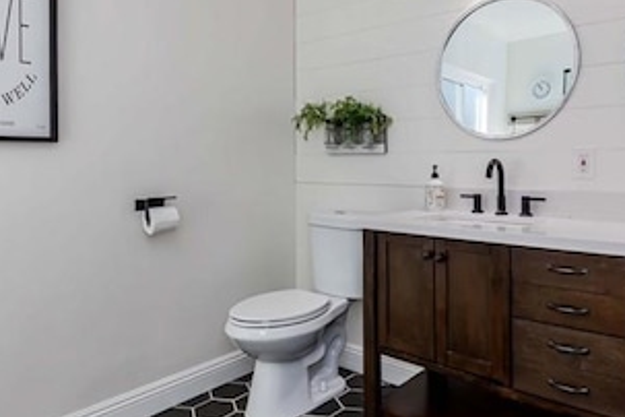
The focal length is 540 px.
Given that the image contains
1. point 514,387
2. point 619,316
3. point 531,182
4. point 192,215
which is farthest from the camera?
point 192,215

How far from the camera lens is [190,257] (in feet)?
8.89

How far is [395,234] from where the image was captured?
6.58 ft

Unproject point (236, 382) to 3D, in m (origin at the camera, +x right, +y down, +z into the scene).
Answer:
(-0.34, 0.85, 2.91)

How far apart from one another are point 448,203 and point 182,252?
1259mm

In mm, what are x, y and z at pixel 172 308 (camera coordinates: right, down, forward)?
(-602, 438, 2671)

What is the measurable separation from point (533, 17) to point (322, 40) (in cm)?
123

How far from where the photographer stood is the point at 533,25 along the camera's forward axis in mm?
2027

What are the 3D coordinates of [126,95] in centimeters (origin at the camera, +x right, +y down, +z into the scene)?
(-76, -50, 243)

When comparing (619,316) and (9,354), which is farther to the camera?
(9,354)

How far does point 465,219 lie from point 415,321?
1.47 feet

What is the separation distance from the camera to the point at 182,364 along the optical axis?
2.74 m

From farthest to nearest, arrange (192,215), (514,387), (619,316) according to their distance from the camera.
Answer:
(192,215)
(514,387)
(619,316)

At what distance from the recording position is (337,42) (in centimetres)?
283

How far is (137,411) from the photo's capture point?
8.43 ft

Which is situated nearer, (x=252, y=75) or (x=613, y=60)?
(x=613, y=60)

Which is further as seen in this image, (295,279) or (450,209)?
(295,279)

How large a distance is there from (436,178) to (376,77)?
640mm

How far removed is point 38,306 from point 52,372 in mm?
267

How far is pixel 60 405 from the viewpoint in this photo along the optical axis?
236cm

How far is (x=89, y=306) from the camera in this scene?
242cm

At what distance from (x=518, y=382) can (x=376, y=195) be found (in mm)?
1254

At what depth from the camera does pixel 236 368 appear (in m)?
2.94
